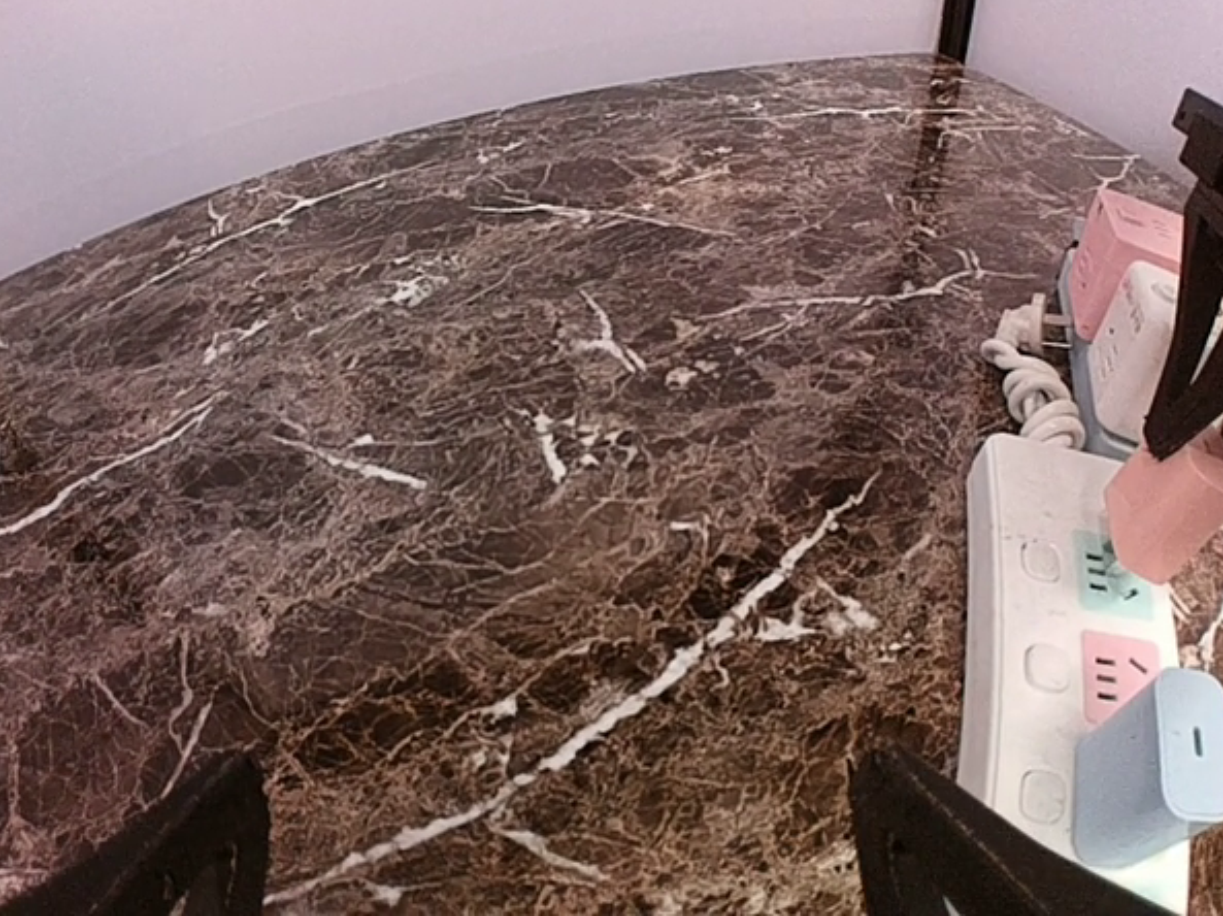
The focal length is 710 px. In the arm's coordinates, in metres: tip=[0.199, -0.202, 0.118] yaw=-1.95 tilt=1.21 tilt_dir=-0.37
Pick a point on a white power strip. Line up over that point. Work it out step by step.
White power strip: pixel (1044, 601)
Going straight down, the gripper lands at: (583, 893)
Offset right in the image ≈ 0.154 m
Offset up in the image ≈ 0.064 m
Image right, in the arm's axes = (cos(yaw), sin(yaw)) = (cos(-1.95), sin(-1.95)) = (-0.370, -0.929)
Image up, in the arm's axes = (-sin(yaw), cos(yaw)) = (0.929, -0.370)
Move = offset right · image right + offset up · image up = 0.154 · (-0.370, -0.929) + 0.064 · (0.929, -0.370) = (0.002, -0.167) m
Goal = tip + move = (0.199, -0.202) + (0.002, -0.167) = (0.201, -0.369) m
Distance to move = √(0.002² + (-0.167)²) = 0.167 m
Lined up already (within 0.02 m)? 0.167 ≥ 0.02, so no
